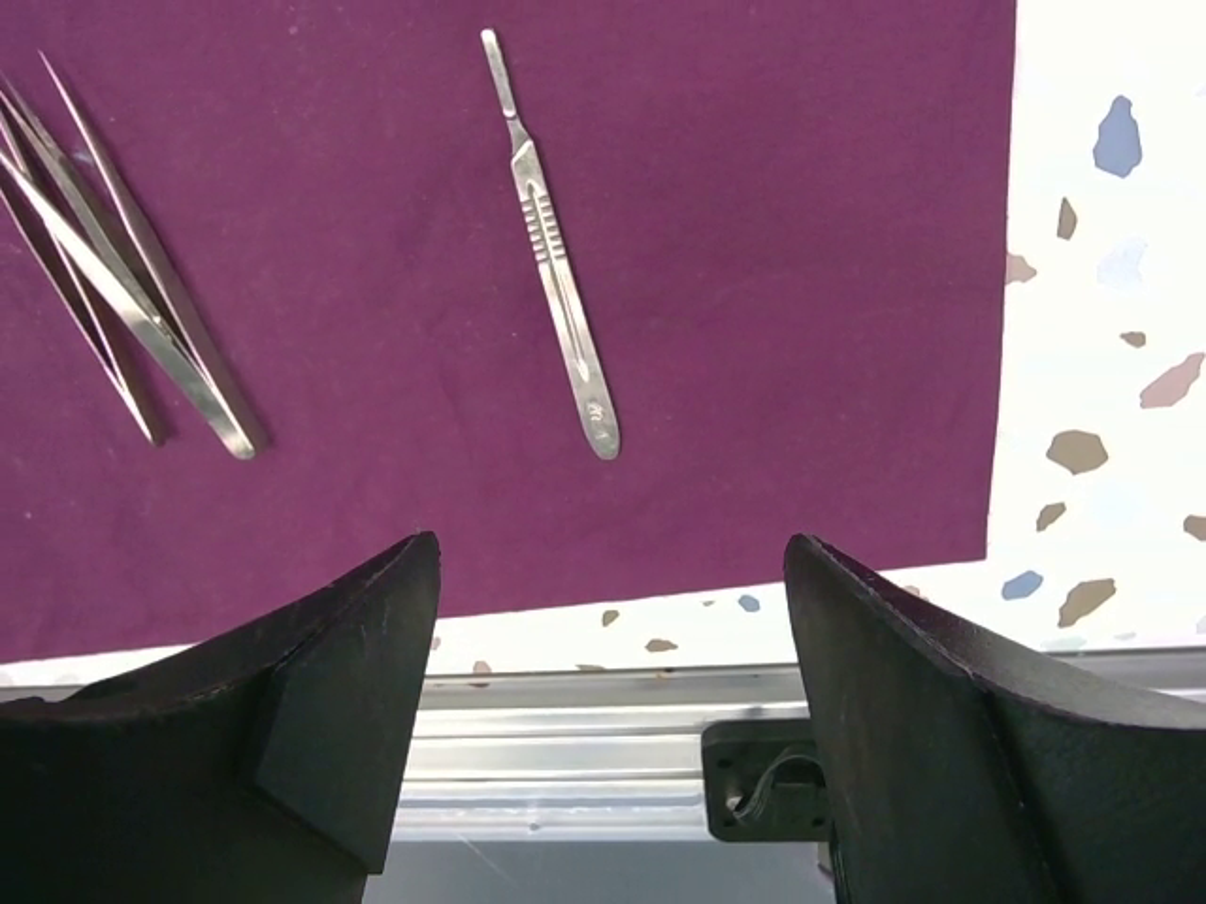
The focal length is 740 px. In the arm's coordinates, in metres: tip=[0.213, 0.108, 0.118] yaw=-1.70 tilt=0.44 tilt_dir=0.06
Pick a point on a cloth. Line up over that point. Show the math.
Cloth: pixel (777, 170)
Spot straight below the gripper: (644, 375)
Error right in the image ~ 0.038 m
Error up in the image ~ 0.065 m
Image right, in the arm's axes = (cos(yaw), sin(yaw)) = (cos(-1.70), sin(-1.70)) = (-0.129, -0.992)
Image up, in the arm's axes = (-sin(yaw), cos(yaw)) = (0.992, -0.129)
Move = error right * image right + error up * image up = 0.038 * (-0.129, -0.992) + 0.065 * (0.992, -0.129) = (0.060, -0.046) m
Goal = tip + move = (0.213, 0.108) + (0.060, -0.046) = (0.273, 0.062) m
Length of the move = sqrt(0.060**2 + (-0.046)**2) = 0.076 m
Lined up to begin with (within 0.02 m)? 0.076 >= 0.02, so no
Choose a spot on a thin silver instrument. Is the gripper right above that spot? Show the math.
Thin silver instrument: pixel (585, 368)
Spot straight below the gripper: (644, 375)
Error right in the image ~ -0.019 m
Error up in the image ~ 0.003 m
Image right, in the arm's axes = (cos(yaw), sin(yaw)) = (cos(-1.70), sin(-1.70)) = (-0.129, -0.992)
Image up, in the arm's axes = (-sin(yaw), cos(yaw)) = (0.992, -0.129)
Move = error right * image right + error up * image up = -0.019 * (-0.129, -0.992) + 0.003 * (0.992, -0.129) = (0.005, 0.018) m
Goal = tip + move = (0.213, 0.108) + (0.005, 0.018) = (0.218, 0.126) m
Length of the move = sqrt(0.005**2 + 0.018**2) = 0.019 m
Lined up (within 0.02 m)? 0.019 < 0.02, so yes
